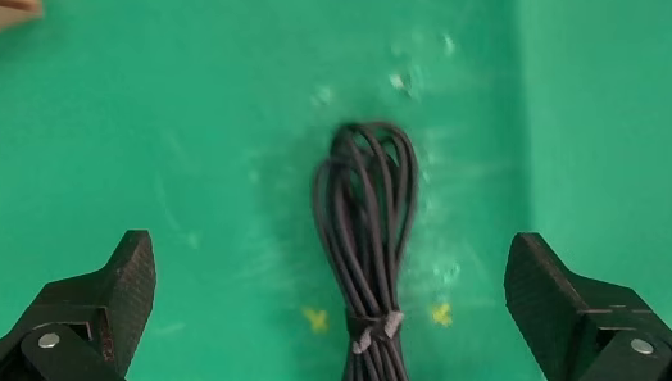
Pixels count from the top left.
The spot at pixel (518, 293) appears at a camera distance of 6 inches.
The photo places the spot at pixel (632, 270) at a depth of 10 inches.
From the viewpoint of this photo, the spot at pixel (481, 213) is 10 inches away.
